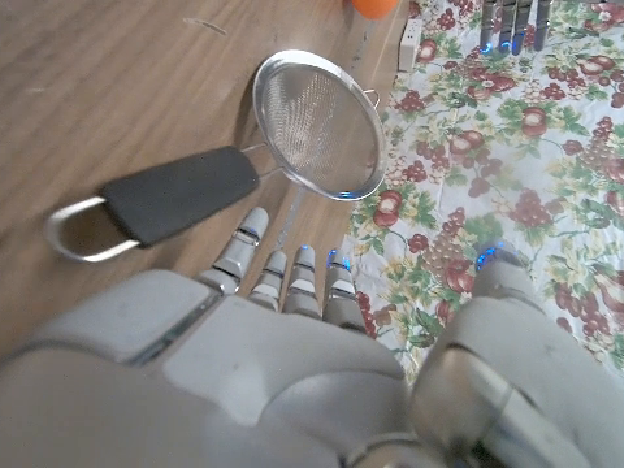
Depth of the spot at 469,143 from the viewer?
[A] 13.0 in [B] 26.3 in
B
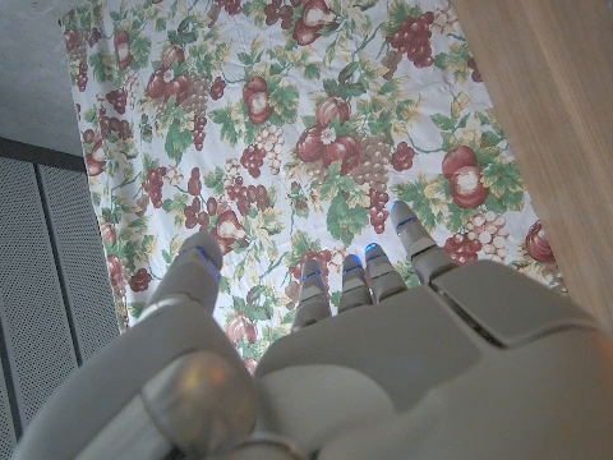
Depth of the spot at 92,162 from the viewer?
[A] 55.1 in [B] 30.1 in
B
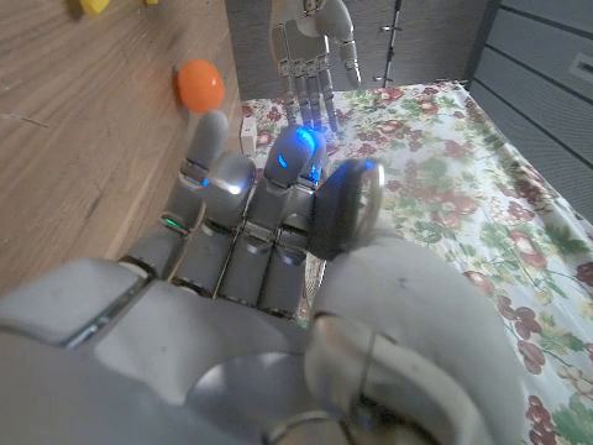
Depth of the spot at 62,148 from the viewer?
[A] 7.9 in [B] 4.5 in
A
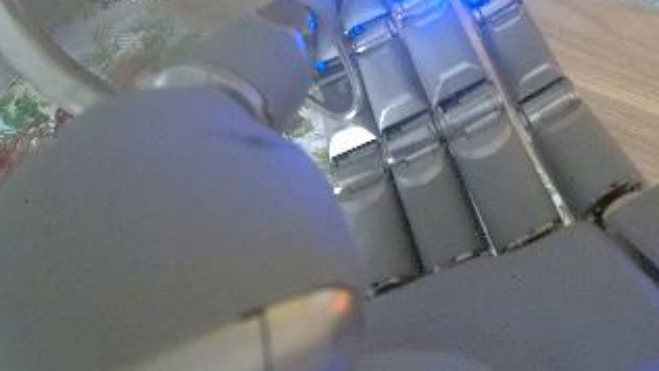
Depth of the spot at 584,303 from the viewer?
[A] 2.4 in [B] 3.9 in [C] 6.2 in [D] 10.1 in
A
